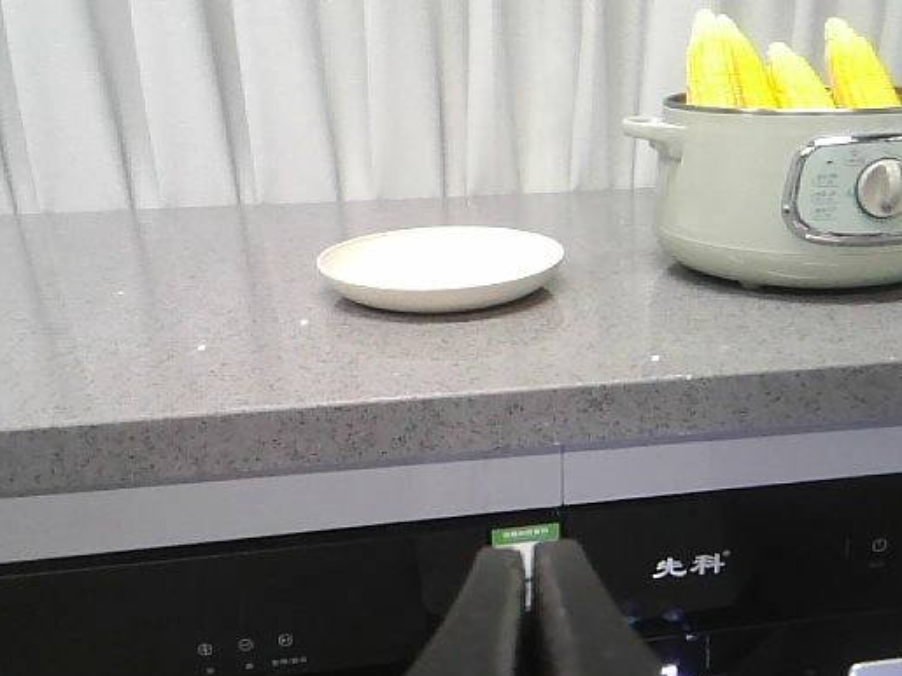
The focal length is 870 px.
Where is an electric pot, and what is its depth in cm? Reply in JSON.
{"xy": [838, 197], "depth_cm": 60.4}
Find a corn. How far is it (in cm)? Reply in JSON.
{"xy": [796, 83], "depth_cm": 75.1}
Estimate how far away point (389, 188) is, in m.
1.089
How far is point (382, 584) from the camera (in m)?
0.557
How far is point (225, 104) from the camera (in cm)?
103.6
